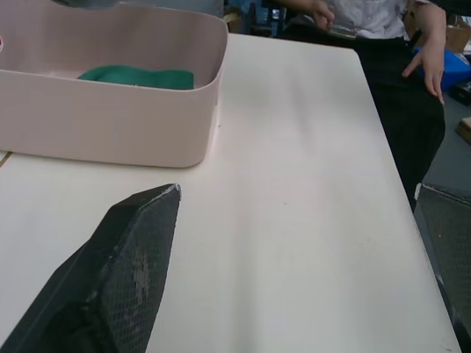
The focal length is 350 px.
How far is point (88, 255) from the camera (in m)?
0.06
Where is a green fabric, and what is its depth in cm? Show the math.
Pixel: (117, 74)
Edge pixels: (86, 72), (193, 81)
Apparent size = sqrt((193 - 86)^2 + (81 - 72)^2) = 107 px
True size ≈ 11.4 cm
Depth = focal length * true size / apparent size = 350 * 11.4 / 107 = 37.3 cm
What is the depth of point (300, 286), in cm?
26.5
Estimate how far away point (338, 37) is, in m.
1.03
